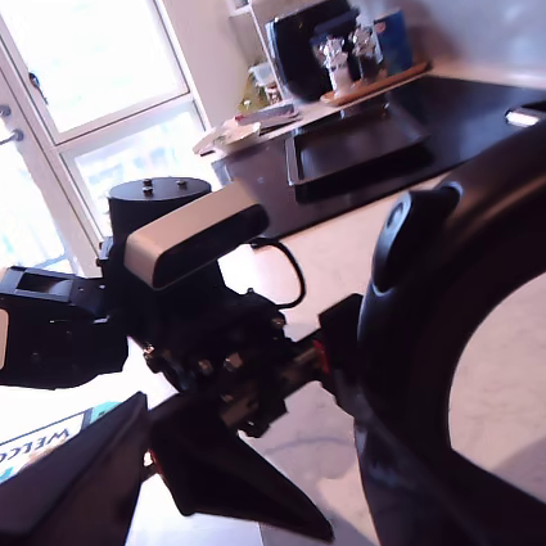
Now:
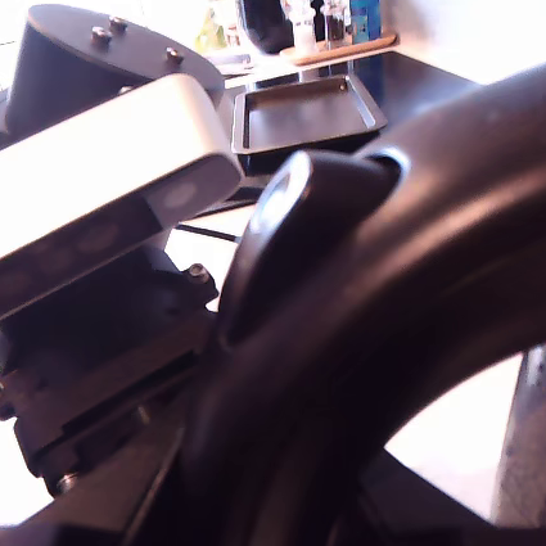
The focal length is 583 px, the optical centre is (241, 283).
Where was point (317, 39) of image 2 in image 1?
[354, 78]
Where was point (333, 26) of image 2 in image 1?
[366, 64]
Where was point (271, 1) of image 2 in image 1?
[305, 55]
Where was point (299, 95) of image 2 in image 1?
[344, 129]
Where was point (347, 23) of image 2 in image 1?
[379, 59]
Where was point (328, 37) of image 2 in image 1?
[363, 75]
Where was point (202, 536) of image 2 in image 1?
moved
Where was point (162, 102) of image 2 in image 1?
moved
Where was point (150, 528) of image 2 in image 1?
on the gripper
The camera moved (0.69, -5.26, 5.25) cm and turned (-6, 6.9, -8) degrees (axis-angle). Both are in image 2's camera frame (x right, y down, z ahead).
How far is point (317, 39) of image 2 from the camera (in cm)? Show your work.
In image 1: (354, 78)
Lens distortion: small
With the camera's turn undone = (354, 78) rotated by (6, -6.9, 8) degrees = (318, 25)
Shift in y = 25 - 39 = -14 px
Pixels from centre = 25 - 283 = -258 px
Depth = (focal length * move down - pixels from centre * move ahead) / shift = (583 * (-5.26) - (-258) * 5.25) / (-14) = (-3066.58 - (-1354.5)) / (-14) = -1712.08 / (-14) = 122.3 cm
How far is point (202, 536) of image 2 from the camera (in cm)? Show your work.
In image 1: it moved, so can't triangulate
Depth ≈ 8.5 cm
